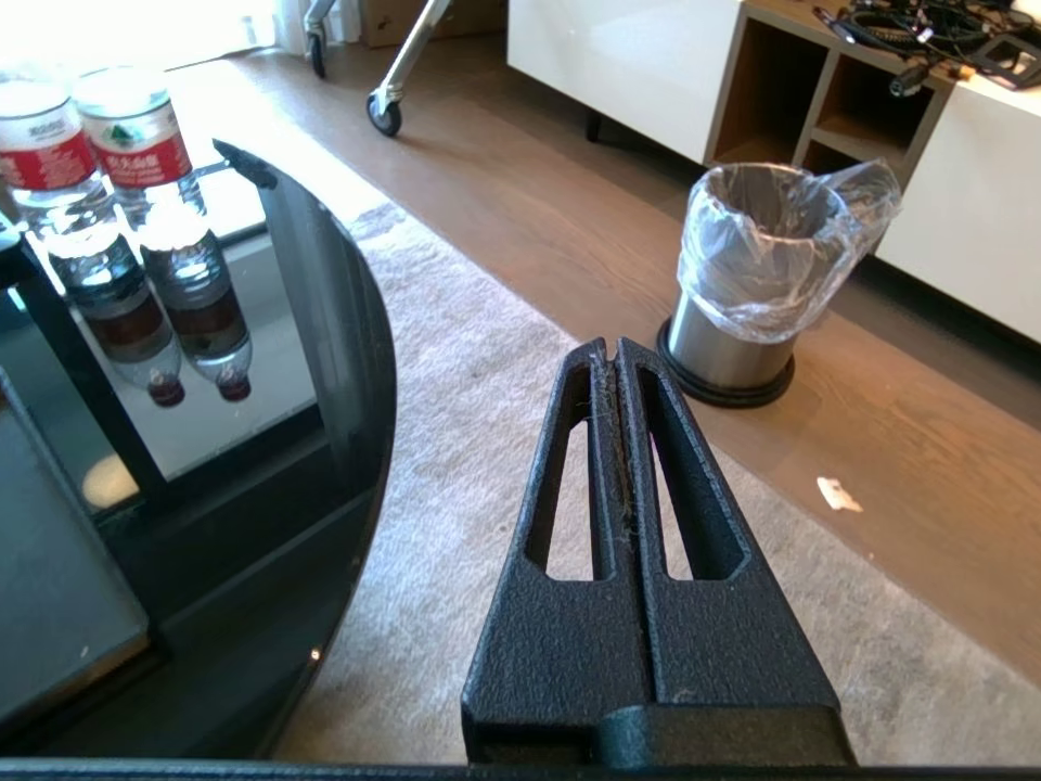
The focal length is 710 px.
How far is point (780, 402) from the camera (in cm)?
111.6
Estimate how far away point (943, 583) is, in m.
0.91
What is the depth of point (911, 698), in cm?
80.1
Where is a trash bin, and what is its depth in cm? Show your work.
Pixel: (759, 280)
Endpoints: (687, 215), (826, 303)
Apparent size = √((826 − 687)² + (303 − 215)²) = 165 px
True size ≈ 21.8 cm
Depth = focal length × true size ÷ apparent size = 710 × 21.8 ÷ 165 = 93.8 cm
